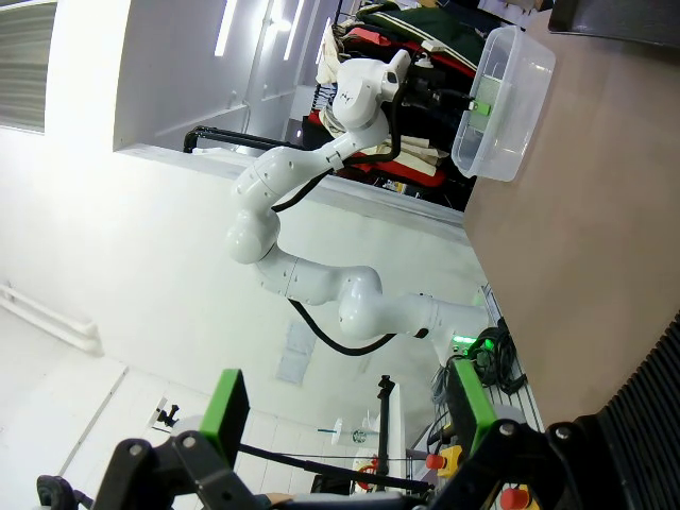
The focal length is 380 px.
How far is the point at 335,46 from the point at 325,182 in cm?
80.7

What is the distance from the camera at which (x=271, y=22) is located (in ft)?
12.273

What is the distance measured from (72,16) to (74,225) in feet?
4.611

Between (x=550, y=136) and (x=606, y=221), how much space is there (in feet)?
0.854

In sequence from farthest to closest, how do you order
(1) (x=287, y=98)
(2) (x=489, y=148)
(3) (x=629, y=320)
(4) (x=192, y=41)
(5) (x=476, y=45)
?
(1) (x=287, y=98) > (4) (x=192, y=41) > (5) (x=476, y=45) > (2) (x=489, y=148) > (3) (x=629, y=320)

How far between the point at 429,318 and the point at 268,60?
4.325 meters

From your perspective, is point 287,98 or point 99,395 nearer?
point 99,395

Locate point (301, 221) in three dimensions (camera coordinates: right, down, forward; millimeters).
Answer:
(-218, -235, 2040)

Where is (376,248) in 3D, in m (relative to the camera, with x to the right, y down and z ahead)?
(0.190, -0.093, 2.072)

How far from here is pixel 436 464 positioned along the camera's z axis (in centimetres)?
81.5

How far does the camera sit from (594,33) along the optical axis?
0.374 m

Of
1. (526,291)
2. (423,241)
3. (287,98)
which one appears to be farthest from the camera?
(287,98)

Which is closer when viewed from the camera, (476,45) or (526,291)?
(526,291)

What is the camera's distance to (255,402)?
110.64 inches

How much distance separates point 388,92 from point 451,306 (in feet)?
1.837

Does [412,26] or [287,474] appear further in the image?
[287,474]

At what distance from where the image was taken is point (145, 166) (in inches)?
77.04

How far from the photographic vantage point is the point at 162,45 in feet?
6.525

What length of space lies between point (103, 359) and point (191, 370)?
2.877ft

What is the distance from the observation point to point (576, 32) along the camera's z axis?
413mm

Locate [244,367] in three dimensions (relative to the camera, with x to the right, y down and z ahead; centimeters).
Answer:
(-69.4, 73.0, 262.1)

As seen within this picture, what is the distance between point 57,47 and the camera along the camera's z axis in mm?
1575

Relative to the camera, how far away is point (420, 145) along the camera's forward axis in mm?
1913
